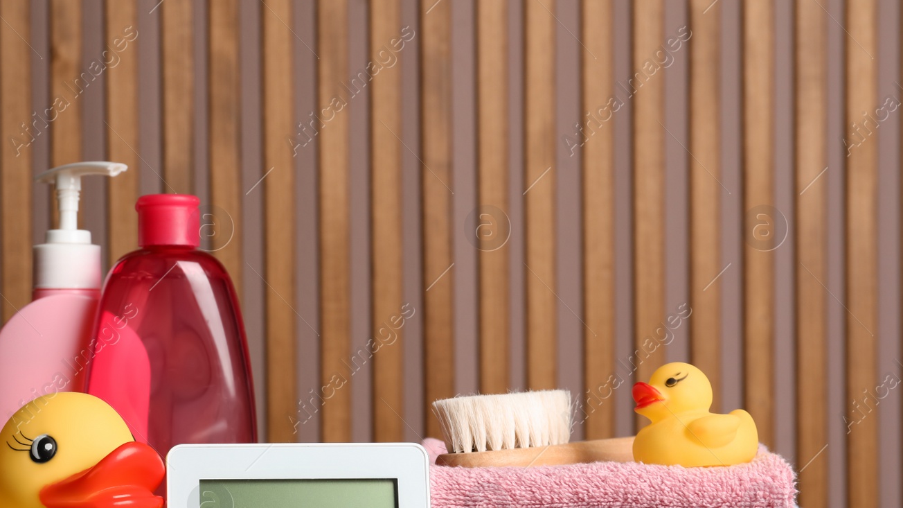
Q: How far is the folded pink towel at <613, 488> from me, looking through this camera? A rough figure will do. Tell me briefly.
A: About 60 centimetres.
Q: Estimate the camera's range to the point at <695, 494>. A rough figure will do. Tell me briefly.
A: Somewhere near 60 centimetres.
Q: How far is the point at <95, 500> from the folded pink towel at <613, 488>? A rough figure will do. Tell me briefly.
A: ~24 centimetres
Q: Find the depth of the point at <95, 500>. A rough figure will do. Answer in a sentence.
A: That's 54 centimetres.
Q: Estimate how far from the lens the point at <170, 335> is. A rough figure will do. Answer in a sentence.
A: The depth is 64 centimetres.
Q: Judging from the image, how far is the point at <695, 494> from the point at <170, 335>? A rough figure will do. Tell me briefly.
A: 27 centimetres or so.
